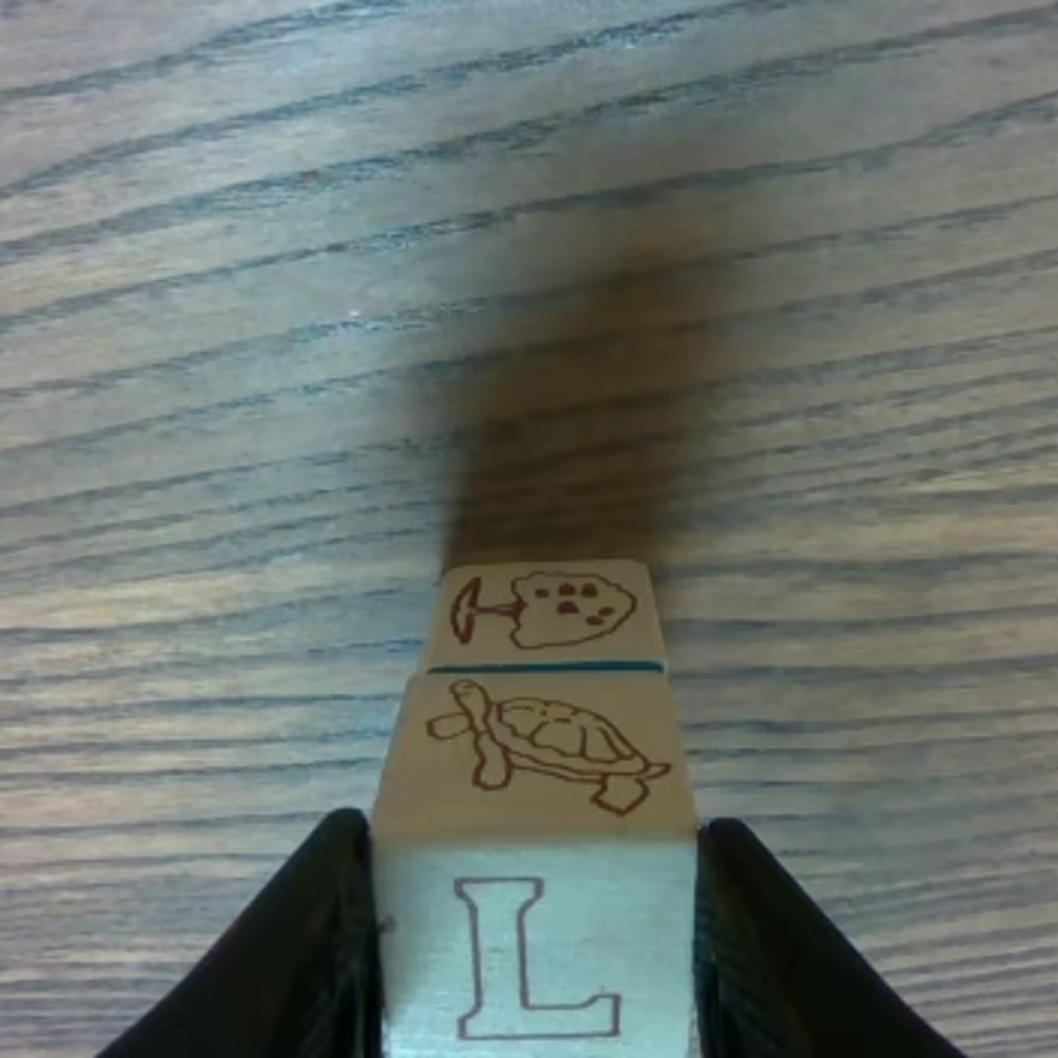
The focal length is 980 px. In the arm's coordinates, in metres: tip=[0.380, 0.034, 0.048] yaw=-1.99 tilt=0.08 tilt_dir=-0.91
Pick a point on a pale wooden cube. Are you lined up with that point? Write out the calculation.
Pale wooden cube: at (551, 617)
Where the gripper would land: (562, 869)
Offset right in the image ≈ -0.001 m
Offset up in the image ≈ 0.009 m
Image right, in the arm's axes = (cos(yaw), sin(yaw)) = (cos(-1.99), sin(-1.99)) = (-0.407, -0.913)
Image up, in the arm's axes = (-sin(yaw), cos(yaw)) = (0.913, -0.407)
Move = offset right * image right + offset up * image up = -0.001 * (-0.407, -0.913) + 0.009 * (0.913, -0.407) = (0.009, -0.003) m
Target = tip + move = (0.380, 0.034) + (0.009, -0.003) = (0.389, 0.031) m
Length of the move = sqrt(0.009^2 + (-0.003)^2) = 0.009 m
Lined up (within 0.02 m)? 0.009 < 0.02, so yes
